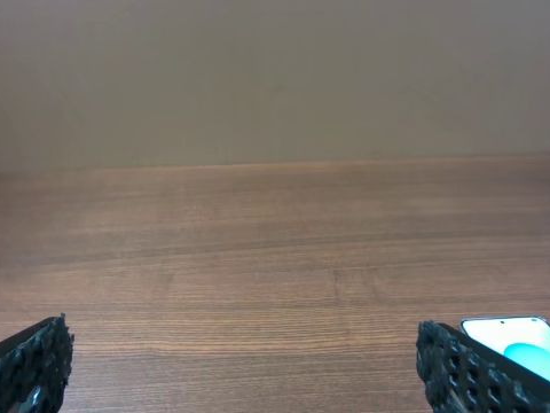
point (x=502, y=28) distance from lens: 54.1 centimetres
point (x=297, y=65) or point (x=457, y=352) farther away: point (x=297, y=65)
point (x=291, y=170) depth from viewpoint: 60.3 centimetres
viewer distance to point (x=517, y=78): 57.9 centimetres
point (x=517, y=78) distance from point (x=291, y=170): 36.4 centimetres
